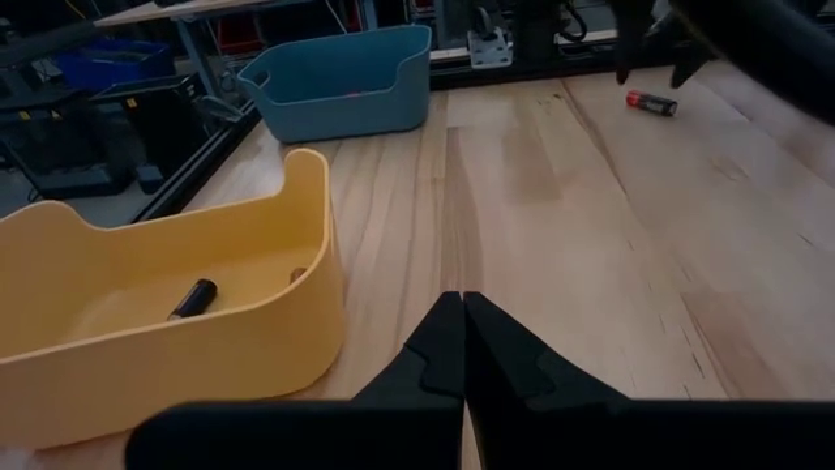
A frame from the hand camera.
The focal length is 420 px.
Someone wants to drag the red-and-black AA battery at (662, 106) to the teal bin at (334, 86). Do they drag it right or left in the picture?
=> left
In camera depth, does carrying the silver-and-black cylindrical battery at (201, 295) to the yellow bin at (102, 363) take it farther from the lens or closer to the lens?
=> closer
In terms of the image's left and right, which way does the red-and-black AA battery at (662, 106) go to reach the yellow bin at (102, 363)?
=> left
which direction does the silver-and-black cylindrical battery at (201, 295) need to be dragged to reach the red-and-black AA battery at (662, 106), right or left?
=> right
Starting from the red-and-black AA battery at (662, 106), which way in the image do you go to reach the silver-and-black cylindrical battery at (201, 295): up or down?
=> down
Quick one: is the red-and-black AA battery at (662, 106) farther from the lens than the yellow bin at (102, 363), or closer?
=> farther
